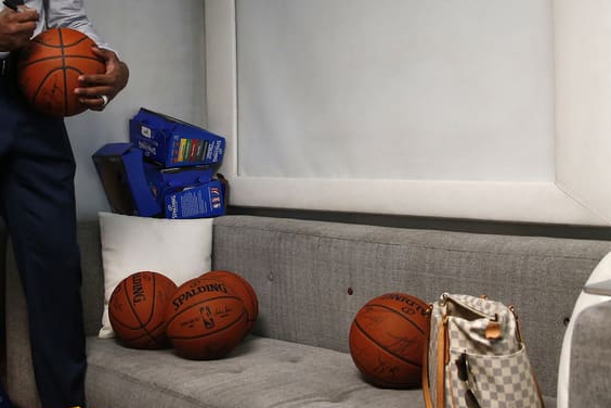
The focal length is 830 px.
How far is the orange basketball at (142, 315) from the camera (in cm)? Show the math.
Opposite edges: (142, 271), (142, 349)
Physical size ≈ 25.9 cm
Size in pixels = 349 − 271 = 78 px
Depth = focal length × physical size ÷ size in pixels = 830 × 25.9 ÷ 78 = 275.6 cm
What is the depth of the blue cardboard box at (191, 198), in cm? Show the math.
Opposite edges: (164, 201), (226, 196)
Physical size ≈ 25.5 cm
Size in pixels = √((226 − 164)² + (201 − 196)²) = 62 px
Depth = focal length × physical size ÷ size in pixels = 830 × 25.5 ÷ 62 = 341.4 cm
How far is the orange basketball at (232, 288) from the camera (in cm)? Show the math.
Opposite edges: (200, 275), (256, 322)
Physical size ≈ 23.8 cm
Size in pixels = √((256 − 200)² + (322 − 275)²) = 73 px
Depth = focal length × physical size ÷ size in pixels = 830 × 23.8 ÷ 73 = 270.6 cm
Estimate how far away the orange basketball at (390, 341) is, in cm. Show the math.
Opposite edges: (390, 292), (389, 389)
Physical size ≈ 25.8 cm
Size in pixels = √((390 − 389)² + (389 − 292)²) = 97 px
Depth = focal length × physical size ÷ size in pixels = 830 × 25.8 ÷ 97 = 220.8 cm
